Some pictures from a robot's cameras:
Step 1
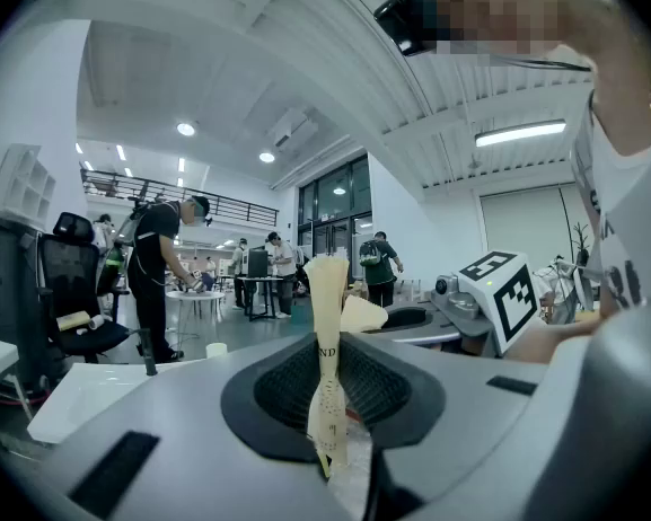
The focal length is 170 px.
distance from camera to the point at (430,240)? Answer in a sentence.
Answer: Looking through the camera, the point at (430,240) is about 3.04 m away.
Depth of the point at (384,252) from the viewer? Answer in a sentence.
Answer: Along the camera's viewing axis, the point at (384,252) is 2.80 m out.
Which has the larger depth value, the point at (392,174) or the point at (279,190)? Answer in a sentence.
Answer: Of the point at (392,174) and the point at (279,190), the more remote from the camera is the point at (279,190).
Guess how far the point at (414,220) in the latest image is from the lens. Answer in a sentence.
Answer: The distance from the camera to the point at (414,220) in the latest image is 3.24 m.
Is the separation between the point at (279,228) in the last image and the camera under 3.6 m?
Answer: No.
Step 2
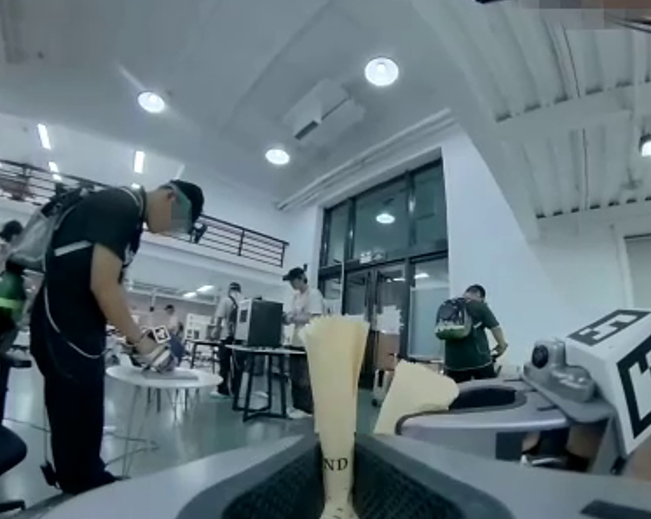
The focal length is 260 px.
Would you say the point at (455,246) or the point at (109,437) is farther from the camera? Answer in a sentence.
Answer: Between the point at (455,246) and the point at (109,437), the greater distance from the camera belongs to the point at (455,246).
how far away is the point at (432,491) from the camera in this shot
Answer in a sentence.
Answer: Looking through the camera, the point at (432,491) is about 0.06 m away.
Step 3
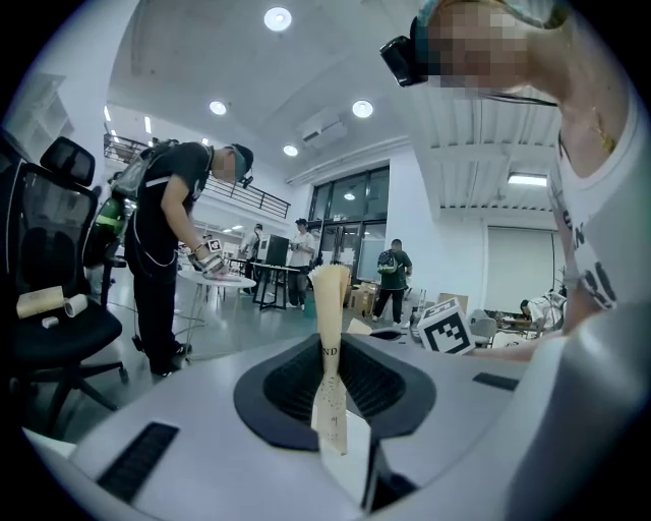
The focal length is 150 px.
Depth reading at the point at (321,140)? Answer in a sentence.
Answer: In camera coordinates, the point at (321,140) has a depth of 4.18 m.
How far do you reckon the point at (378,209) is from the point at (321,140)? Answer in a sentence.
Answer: distance from the point at (378,209) to the point at (321,140) is roughly 2.85 m
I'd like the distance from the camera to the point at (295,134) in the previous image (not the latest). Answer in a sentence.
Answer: The estimated depth of the point at (295,134) in the previous image (not the latest) from the camera is 4.68 m.
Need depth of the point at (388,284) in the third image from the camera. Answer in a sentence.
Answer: The distance from the camera to the point at (388,284) in the third image is 2.60 m.
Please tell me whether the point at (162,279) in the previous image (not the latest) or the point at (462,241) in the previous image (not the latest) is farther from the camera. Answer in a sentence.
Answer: For the point at (162,279) in the previous image (not the latest) versus the point at (462,241) in the previous image (not the latest), the deeper object is the point at (162,279) in the previous image (not the latest).
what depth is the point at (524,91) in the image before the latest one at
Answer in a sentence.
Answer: From where the picture was taken, the point at (524,91) in the image before the latest one is about 1.44 m away.
